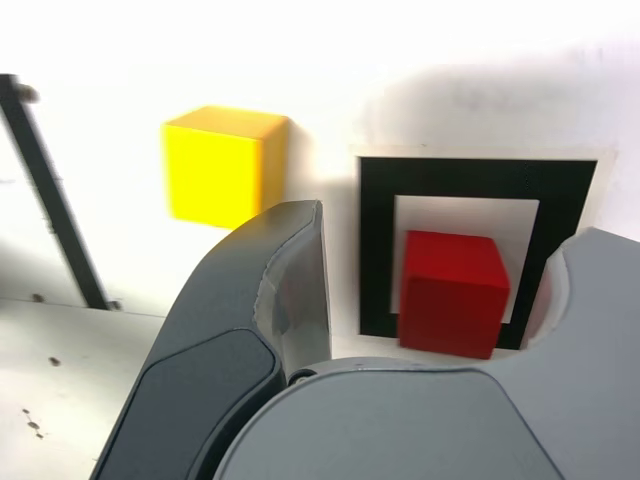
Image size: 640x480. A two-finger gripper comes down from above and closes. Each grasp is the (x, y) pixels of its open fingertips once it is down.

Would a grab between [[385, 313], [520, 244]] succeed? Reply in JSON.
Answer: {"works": true}

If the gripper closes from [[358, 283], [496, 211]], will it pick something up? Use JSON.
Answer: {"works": false, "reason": "slips"}

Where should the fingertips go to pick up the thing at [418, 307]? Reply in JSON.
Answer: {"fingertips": [[378, 273], [514, 288]]}

